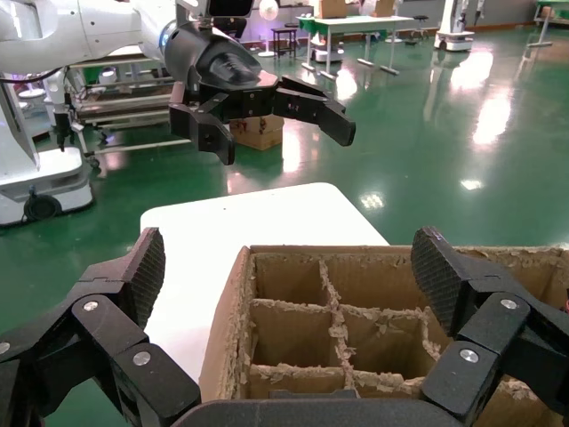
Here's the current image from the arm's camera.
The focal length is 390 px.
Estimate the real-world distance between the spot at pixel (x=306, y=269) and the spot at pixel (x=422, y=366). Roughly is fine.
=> That's roughly 16 centimeters.
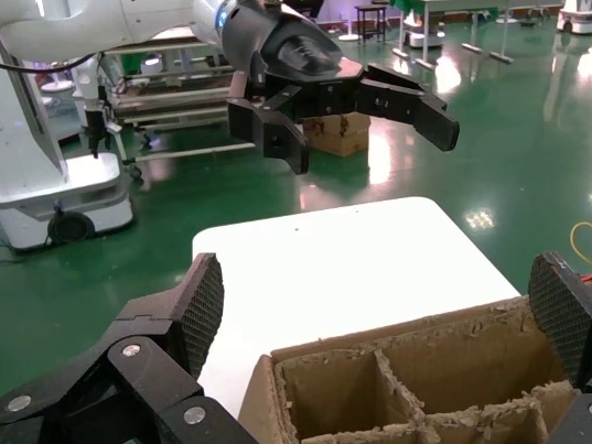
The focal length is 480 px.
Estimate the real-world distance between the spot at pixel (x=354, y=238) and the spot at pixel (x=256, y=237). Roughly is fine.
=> That's roughly 22 centimeters.
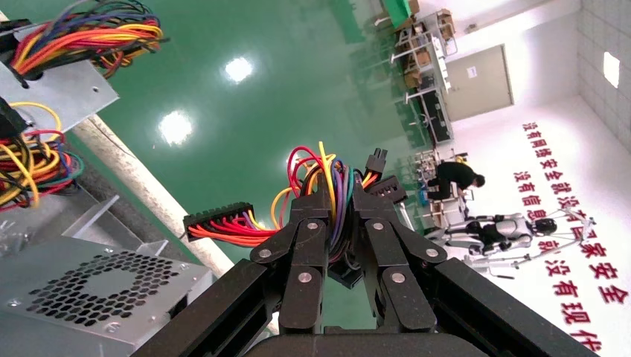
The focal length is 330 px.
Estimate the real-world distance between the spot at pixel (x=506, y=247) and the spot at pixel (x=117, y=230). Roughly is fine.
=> That's roughly 518 centimeters.
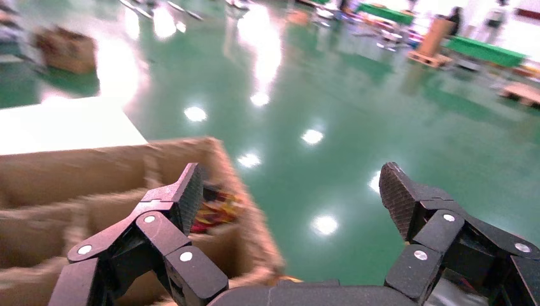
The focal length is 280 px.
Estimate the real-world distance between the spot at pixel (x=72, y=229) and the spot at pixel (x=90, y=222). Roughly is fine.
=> That's roughly 2 centimeters.
